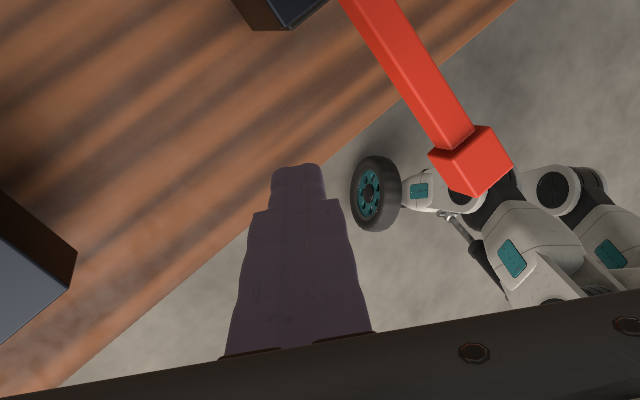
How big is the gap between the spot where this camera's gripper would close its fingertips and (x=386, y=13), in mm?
92

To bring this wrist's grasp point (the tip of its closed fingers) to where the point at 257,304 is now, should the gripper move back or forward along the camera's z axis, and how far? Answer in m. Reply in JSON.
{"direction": "back", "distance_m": 0.098}

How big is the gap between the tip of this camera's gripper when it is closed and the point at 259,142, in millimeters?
156

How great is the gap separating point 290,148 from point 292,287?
0.26m

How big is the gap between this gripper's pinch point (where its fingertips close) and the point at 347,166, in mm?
1120

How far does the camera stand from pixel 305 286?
11.5 centimetres

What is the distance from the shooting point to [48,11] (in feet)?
0.92

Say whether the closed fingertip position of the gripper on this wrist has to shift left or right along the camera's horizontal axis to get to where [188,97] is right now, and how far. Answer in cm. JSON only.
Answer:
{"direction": "left", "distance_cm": 8.4}

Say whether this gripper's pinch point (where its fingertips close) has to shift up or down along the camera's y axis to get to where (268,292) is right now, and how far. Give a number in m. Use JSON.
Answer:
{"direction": "down", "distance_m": 0.028}

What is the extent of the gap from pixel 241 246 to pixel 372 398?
124.1 centimetres

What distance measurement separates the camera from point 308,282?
11.5cm

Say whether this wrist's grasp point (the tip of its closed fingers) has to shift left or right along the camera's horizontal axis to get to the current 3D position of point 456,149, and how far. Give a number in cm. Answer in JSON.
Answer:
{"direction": "right", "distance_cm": 8.0}

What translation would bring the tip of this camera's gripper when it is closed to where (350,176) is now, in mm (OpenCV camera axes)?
(98, -64, 1127)

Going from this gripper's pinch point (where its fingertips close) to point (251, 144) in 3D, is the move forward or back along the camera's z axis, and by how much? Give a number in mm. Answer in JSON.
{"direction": "forward", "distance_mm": 144}

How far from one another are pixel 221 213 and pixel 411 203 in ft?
2.65

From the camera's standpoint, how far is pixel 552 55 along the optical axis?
145.7 centimetres

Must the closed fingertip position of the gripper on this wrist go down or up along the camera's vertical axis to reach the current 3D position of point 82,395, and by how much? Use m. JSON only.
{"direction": "down", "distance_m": 0.037}

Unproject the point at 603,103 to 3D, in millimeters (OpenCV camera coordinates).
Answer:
(991, -337, 1605)

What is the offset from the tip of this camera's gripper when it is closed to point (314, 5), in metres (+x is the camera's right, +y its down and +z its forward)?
(0.006, -0.096, 0.029)

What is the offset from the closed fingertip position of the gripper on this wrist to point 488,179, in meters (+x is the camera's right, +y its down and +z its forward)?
(0.097, -0.006, 0.033)
